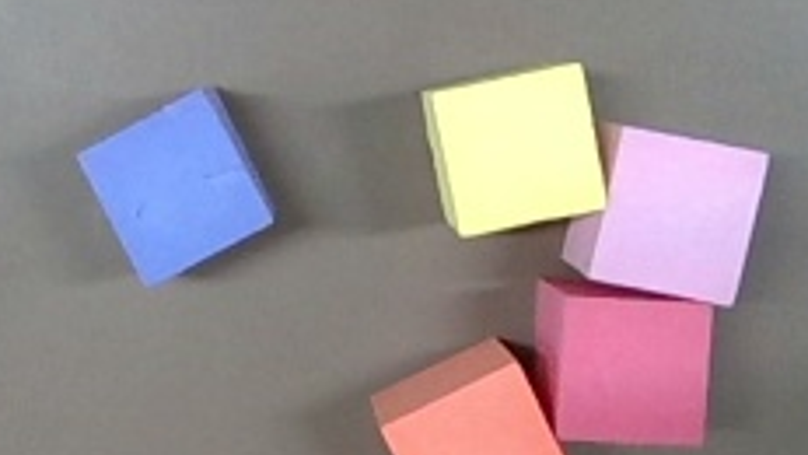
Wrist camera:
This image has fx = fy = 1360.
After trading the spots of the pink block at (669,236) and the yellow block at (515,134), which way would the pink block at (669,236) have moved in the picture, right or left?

Left.

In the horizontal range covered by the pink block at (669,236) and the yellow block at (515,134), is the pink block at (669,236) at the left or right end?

Right.

